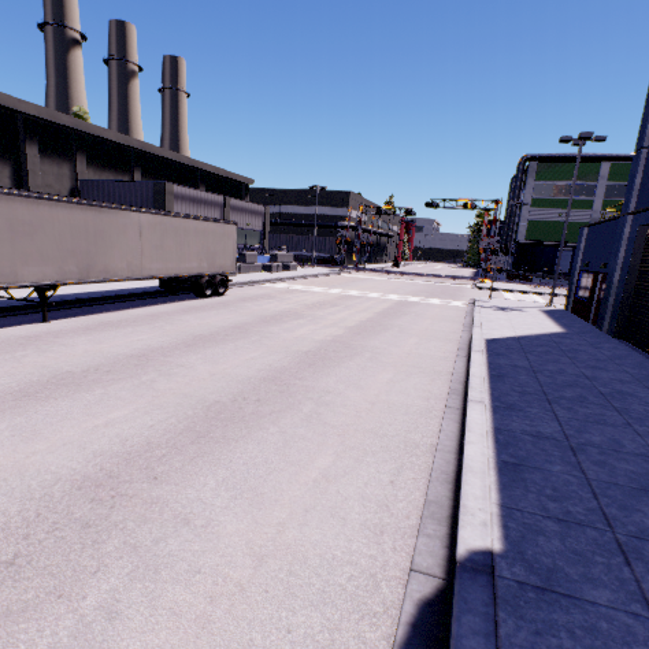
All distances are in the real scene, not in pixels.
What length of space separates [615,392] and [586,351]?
506 centimetres

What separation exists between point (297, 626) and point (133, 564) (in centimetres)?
169

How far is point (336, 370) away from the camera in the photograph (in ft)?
36.5

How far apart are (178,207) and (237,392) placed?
28059 millimetres

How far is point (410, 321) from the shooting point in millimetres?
20118

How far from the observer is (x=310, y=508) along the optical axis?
509 centimetres

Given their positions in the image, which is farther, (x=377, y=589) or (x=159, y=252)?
(x=159, y=252)

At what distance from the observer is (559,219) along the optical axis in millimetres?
57222

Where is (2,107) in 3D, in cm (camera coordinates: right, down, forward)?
(-2037, -1359, 2832)

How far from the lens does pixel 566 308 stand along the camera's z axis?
27062mm

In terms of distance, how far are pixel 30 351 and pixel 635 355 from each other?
1797 cm

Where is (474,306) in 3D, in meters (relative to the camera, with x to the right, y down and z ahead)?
(8.68, -1.00, 25.67)

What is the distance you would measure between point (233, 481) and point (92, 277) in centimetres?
1283

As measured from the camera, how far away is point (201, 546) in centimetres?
430

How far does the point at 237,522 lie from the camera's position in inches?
186

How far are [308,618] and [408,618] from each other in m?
0.84

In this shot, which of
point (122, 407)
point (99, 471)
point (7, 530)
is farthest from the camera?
point (122, 407)

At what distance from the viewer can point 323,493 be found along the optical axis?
17.8 ft

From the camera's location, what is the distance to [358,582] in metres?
3.98

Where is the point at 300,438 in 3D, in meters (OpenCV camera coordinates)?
(-0.39, 1.87, 6.98)

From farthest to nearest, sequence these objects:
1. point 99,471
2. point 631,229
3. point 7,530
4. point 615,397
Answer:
1. point 631,229
2. point 615,397
3. point 99,471
4. point 7,530

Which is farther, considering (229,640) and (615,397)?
(615,397)

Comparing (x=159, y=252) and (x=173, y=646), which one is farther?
(x=159, y=252)
